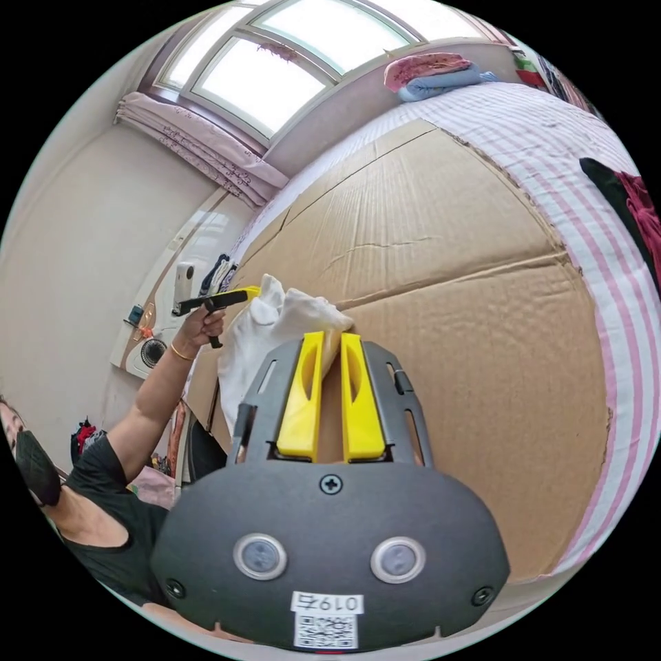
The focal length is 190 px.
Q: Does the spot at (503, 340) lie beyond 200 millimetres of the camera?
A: nope
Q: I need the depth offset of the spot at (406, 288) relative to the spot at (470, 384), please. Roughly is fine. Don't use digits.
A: eighty-one millimetres
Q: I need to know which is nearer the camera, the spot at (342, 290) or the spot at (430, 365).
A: the spot at (430, 365)
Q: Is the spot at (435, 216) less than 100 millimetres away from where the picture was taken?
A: nope
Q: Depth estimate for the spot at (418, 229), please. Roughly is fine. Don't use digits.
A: two hundred thirty-one millimetres
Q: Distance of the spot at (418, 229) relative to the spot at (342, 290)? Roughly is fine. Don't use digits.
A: one hundred forty-four millimetres
